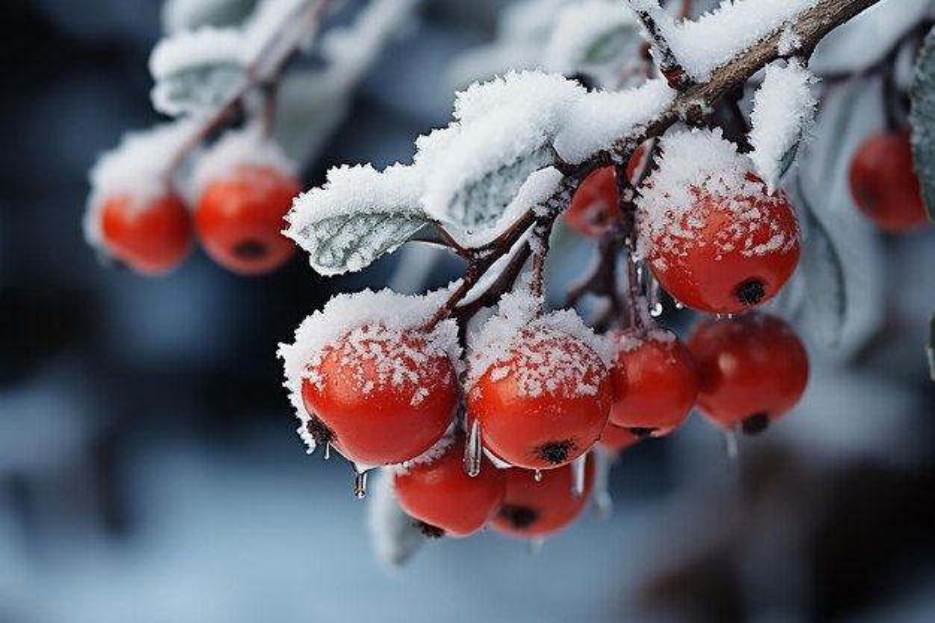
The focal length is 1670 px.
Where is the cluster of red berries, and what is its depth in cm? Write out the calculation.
Location: (535, 413)
Edges: (315, 439), (804, 377)
Size in the image = √((804 - 315)² + (439 - 377)²) = 493 px
Real size ≈ 3.2 cm
Depth = focal length · real size / size in the image = 1670 · 3.2 / 493 = 10.8 cm
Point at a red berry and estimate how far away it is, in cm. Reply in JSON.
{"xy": [726, 247], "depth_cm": 10.4}
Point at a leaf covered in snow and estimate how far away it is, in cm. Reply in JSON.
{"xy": [357, 217], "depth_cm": 10.6}
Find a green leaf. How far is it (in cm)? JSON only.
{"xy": [356, 238], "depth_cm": 10.7}
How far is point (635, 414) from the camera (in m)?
0.114
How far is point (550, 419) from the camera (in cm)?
10.4
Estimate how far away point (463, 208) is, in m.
0.094
